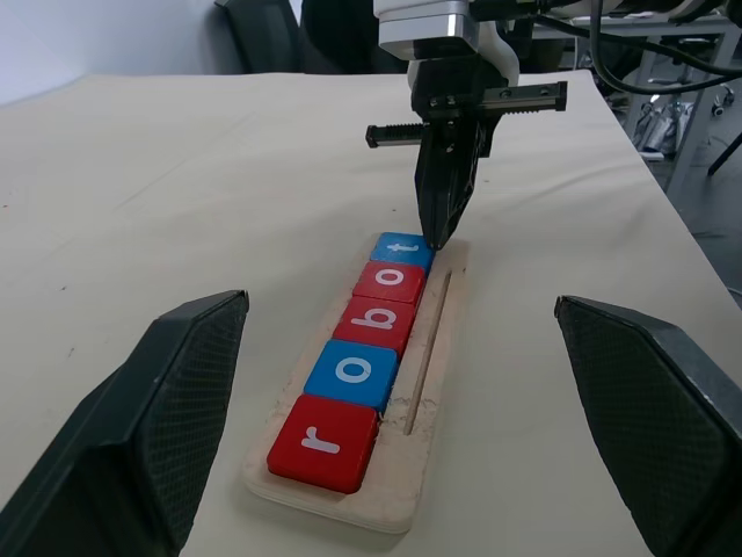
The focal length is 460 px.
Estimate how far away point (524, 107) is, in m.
0.23
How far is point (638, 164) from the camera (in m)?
0.36
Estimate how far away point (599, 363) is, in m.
0.09
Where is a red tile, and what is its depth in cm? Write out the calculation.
Pixel: (322, 446)
Edge pixels: (282, 430), (370, 454)
Size in the image = sqrt((370 - 282)^2 + (454 - 430)^2) = 91 px
True size ≈ 3.0 cm
Depth = focal length * true size / size in the image = 460 * 3.0 / 91 = 15.2 cm
